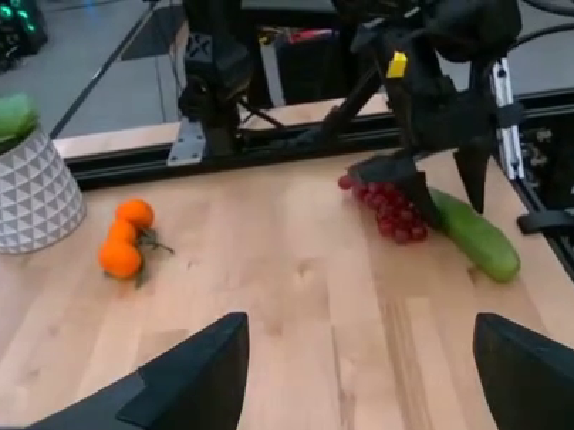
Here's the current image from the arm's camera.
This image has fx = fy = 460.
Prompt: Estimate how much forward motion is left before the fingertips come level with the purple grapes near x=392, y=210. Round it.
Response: roughly 40 cm

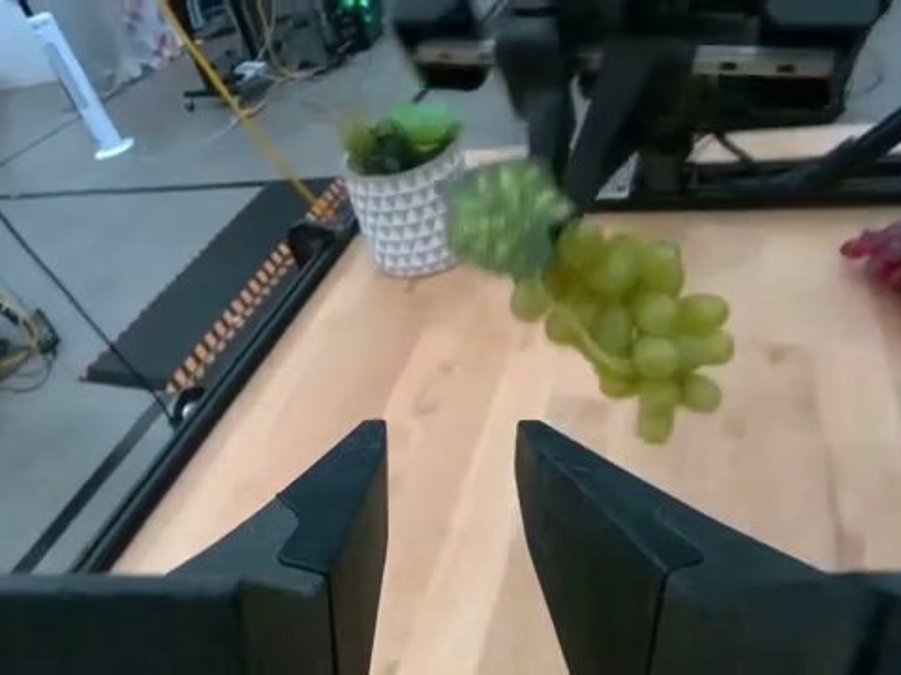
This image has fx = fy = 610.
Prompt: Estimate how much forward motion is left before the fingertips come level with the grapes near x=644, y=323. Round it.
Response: roughly 14 cm

